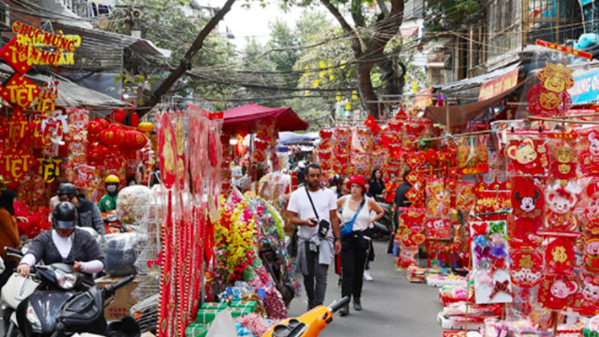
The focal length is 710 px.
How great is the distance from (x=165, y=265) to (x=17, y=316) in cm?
105

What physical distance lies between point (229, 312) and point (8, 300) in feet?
5.74

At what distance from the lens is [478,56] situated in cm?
2315

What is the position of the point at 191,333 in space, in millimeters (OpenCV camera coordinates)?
(-749, 1144, 4925)

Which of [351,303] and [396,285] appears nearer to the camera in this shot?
[351,303]

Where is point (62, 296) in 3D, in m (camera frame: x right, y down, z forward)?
(-1.57, 0.85, 4.73)

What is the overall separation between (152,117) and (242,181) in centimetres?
627

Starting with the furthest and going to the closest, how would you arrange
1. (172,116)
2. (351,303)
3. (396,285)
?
1. (396,285)
2. (351,303)
3. (172,116)

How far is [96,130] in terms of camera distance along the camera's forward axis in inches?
490

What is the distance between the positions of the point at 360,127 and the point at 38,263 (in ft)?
49.1

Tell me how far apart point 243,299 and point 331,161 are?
15519 millimetres

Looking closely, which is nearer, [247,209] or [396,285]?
[247,209]

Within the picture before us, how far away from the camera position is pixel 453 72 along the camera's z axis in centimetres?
2631

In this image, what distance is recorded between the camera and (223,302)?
555cm

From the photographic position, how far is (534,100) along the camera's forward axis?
7053 mm

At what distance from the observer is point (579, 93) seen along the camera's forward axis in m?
9.67

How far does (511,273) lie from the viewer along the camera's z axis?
673 centimetres

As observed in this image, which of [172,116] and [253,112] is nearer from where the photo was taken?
[172,116]

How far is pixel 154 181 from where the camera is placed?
1324cm

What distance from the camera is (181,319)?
4.80 metres

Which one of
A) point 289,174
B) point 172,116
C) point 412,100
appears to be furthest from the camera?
point 412,100

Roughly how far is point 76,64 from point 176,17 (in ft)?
40.1

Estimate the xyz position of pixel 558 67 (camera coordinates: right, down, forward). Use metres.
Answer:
(2.56, -1.00, 6.98)
